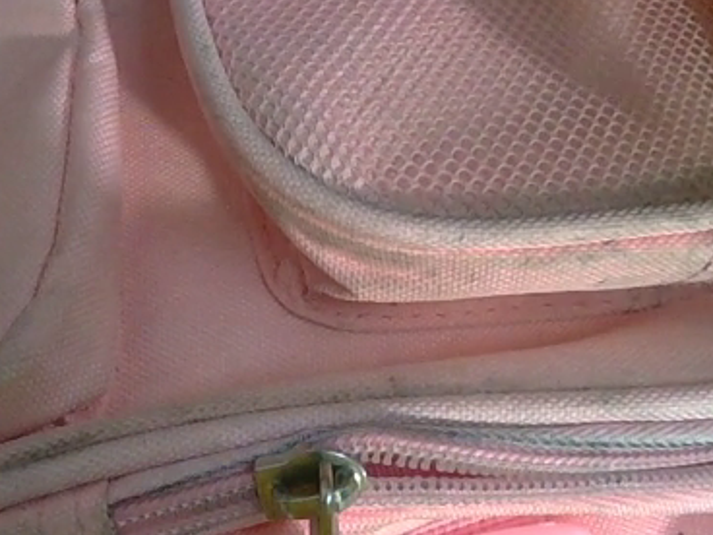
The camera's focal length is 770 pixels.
Guess how far the spot at 605,280 is from the lens. (Unit: cm) A rough figure will do.
11 centimeters

What distance separates the spot at 357,37 from the camera (cm)? A rough figure will do.
12 centimeters

What's the z-distance of the spot at 487,322 from the camera (cm)? A rough figure will do.
11 centimeters

How long would a straight line from the spot at 278,328 to the spot at 340,326 be (cm)? A rough figure will do.
1 centimeter

If I'm looking through this camera, how far away is the spot at 340,326 (cm)? A rough figure will do.
11 centimeters

Not the pixel distance, the real one: how far is the spot at 316,365 from the spot at 605,280 (cm)? A rough figure will do.
4 centimeters

What distance is there between the spot at 487,322 and the spot at 357,37 (cm)? A rough figure will do.
5 centimeters

